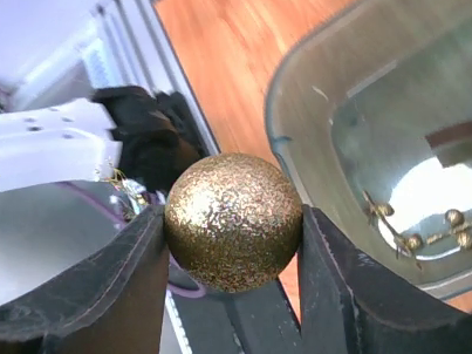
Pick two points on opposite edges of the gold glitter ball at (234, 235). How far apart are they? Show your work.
Real size ~ 3.7 cm
Edge pixels: (234, 154), (234, 291)
Size in pixels = 291 - 154 = 137 px
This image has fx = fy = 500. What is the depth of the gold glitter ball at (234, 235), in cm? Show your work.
Depth = focal length * real size / size in pixels = 500 * 3.7 / 137 = 13.5 cm
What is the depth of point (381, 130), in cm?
48.8
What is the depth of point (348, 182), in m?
0.492
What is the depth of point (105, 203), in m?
0.633
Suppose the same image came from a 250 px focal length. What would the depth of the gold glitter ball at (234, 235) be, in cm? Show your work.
Depth = focal length * real size / size in pixels = 250 * 3.7 / 137 = 6.8 cm
